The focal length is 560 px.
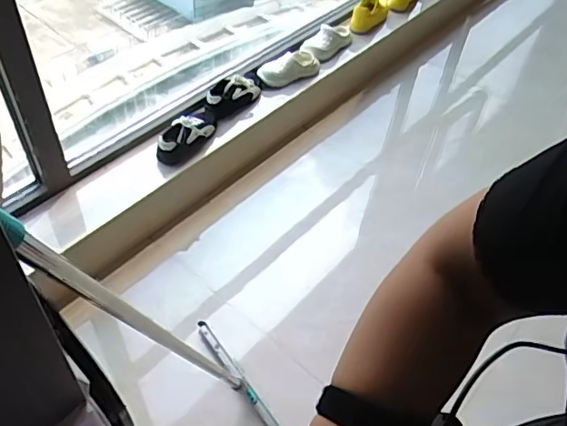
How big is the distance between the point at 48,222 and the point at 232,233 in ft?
2.316

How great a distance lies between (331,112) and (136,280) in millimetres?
1038

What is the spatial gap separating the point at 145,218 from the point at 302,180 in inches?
31.55

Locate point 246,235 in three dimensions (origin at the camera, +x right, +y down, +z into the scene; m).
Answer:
(-0.144, 0.087, 2.176)

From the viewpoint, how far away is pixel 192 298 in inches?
81.77

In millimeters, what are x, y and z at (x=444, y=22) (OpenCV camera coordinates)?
(789, -931, 2729)

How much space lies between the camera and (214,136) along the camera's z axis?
180.0 cm

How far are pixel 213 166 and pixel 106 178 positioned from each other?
353 millimetres

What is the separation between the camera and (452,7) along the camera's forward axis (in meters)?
2.688

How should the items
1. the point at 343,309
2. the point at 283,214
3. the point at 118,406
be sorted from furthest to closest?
the point at 283,214, the point at 343,309, the point at 118,406

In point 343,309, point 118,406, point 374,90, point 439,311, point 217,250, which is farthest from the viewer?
point 374,90

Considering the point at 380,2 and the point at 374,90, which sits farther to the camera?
the point at 374,90

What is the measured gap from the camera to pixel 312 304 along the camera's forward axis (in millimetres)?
1521

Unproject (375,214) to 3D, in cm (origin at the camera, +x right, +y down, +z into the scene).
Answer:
(32.3, 0.5, 195.6)

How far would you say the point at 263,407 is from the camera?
136.0cm

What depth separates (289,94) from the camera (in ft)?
6.584

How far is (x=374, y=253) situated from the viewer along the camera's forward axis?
6.094 ft

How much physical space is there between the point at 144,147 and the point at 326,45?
844 mm

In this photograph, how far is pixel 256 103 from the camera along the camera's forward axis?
1938 mm

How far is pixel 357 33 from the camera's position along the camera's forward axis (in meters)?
2.191

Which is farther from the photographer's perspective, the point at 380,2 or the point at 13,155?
the point at 380,2

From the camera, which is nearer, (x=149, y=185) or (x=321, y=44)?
(x=149, y=185)

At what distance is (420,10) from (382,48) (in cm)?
26.8
